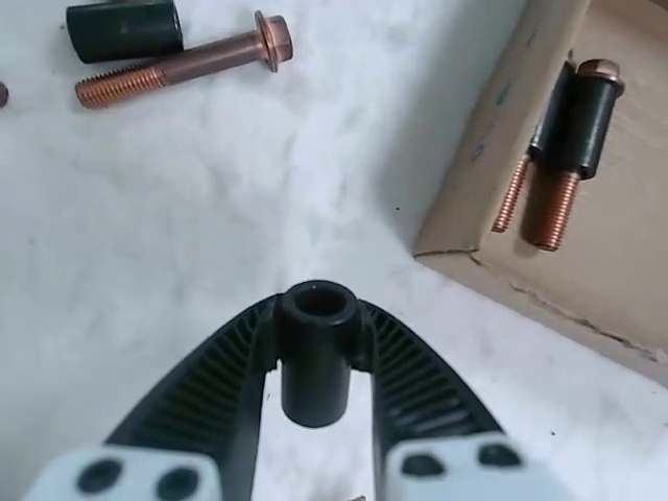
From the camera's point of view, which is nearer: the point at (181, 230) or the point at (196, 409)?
The point at (196, 409)

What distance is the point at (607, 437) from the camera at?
Approximately 18.1 centimetres

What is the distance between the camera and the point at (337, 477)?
Approximately 16.5 centimetres

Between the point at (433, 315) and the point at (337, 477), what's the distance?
Approximately 6.6 centimetres

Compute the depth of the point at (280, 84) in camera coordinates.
Approximately 17.0 centimetres

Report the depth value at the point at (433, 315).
Approximately 17.4 centimetres

